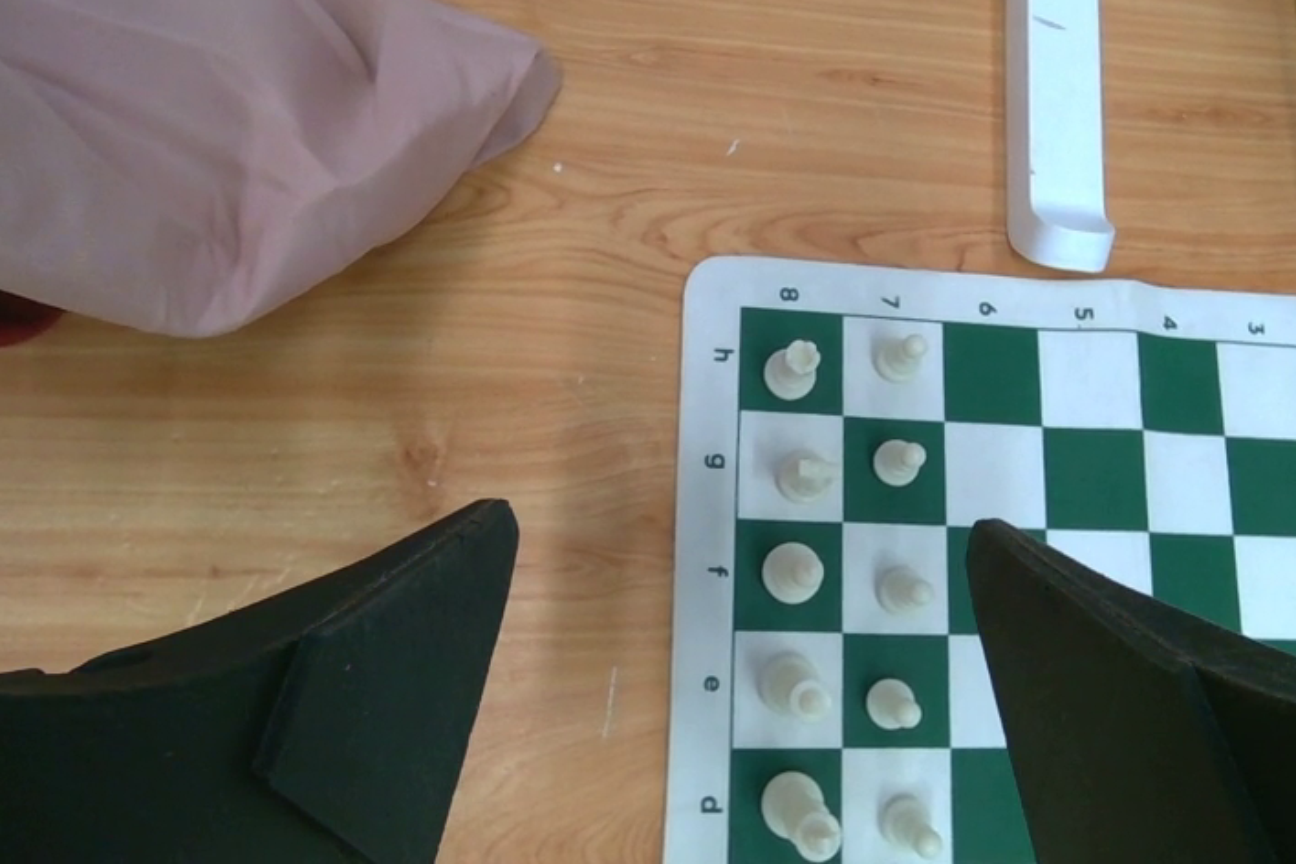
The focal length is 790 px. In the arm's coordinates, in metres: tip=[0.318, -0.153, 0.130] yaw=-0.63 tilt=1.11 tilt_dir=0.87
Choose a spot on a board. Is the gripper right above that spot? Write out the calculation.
Board: pixel (1238, 442)
Going straight down, the gripper lands at: (697, 568)
Error right in the picture ≈ 0.202 m
Error up in the picture ≈ 0.051 m
Picture right, in the arm's axes = (cos(yaw), sin(yaw)) = (cos(-0.63), sin(-0.63)) = (0.808, -0.589)
Picture up, in the arm's axes = (-sin(yaw), cos(yaw)) = (0.589, 0.808)
Move = error right × picture right + error up × picture up = 0.202 × (0.808, -0.589) + 0.051 × (0.589, 0.808) = (0.193, -0.078) m
Target = tip + move = (0.318, -0.153) + (0.193, -0.078) = (0.511, -0.231) m
Length of the move = √(0.193² + (-0.078)²) = 0.208 m
Lined up (within 0.02 m)? 0.208 ≥ 0.02, so no
